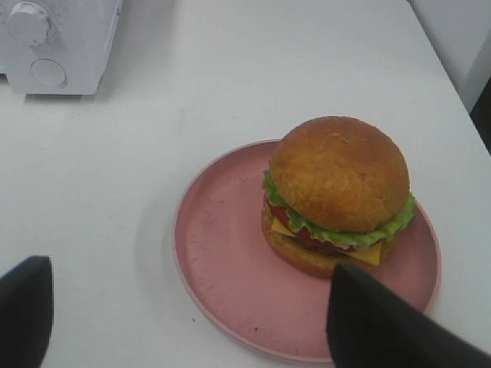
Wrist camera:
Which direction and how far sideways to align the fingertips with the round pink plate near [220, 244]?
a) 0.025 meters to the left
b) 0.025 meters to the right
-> b)
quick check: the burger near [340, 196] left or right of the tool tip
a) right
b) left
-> a)
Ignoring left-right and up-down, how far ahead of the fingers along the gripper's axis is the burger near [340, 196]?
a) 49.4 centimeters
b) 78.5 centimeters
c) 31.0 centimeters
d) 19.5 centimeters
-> d)
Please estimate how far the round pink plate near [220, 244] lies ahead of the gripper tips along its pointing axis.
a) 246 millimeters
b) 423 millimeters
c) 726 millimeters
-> a)
